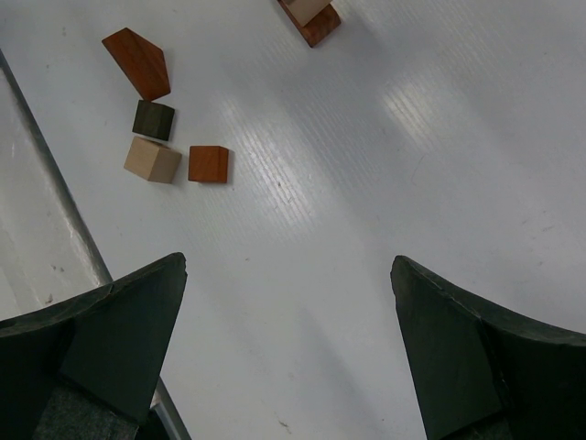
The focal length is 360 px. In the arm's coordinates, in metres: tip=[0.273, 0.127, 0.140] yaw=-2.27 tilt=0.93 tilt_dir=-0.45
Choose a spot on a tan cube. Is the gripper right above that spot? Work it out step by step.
Tan cube: at (151, 160)
Going straight down, the gripper lands at: (350, 244)
Gap right in the picture ~ -0.159 m
Gap up in the picture ~ 0.068 m
Picture right, in the arm's axes = (cos(yaw), sin(yaw)) = (cos(-2.27), sin(-2.27)) = (-0.644, -0.765)
Picture up, in the arm's axes = (-sin(yaw), cos(yaw)) = (0.765, -0.644)
Move = gap right * picture right + gap up * picture up = -0.159 * (-0.644, -0.765) + 0.068 * (0.765, -0.644) = (0.154, 0.078) m
Goal = tip + move = (0.273, 0.127) + (0.154, 0.078) = (0.427, 0.205) m
Length of the move = sqrt(0.154**2 + 0.078**2) = 0.173 m
Lined up (within 0.02 m)? 0.173 >= 0.02, so no
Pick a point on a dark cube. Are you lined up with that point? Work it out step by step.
Dark cube: at (153, 119)
Going straight down, the gripper lands at: (350, 244)
Gap right in the picture ~ -0.172 m
Gap up in the picture ~ 0.108 m
Picture right, in the arm's axes = (cos(yaw), sin(yaw)) = (cos(-2.27), sin(-2.27)) = (-0.644, -0.765)
Picture up, in the arm's axes = (-sin(yaw), cos(yaw)) = (0.765, -0.644)
Move = gap right * picture right + gap up * picture up = -0.172 * (-0.644, -0.765) + 0.108 * (0.765, -0.644) = (0.193, 0.062) m
Goal = tip + move = (0.273, 0.127) + (0.193, 0.062) = (0.466, 0.189) m
Length of the move = sqrt(0.193**2 + 0.062**2) = 0.203 m
Lined up (within 0.02 m)? 0.203 >= 0.02, so no
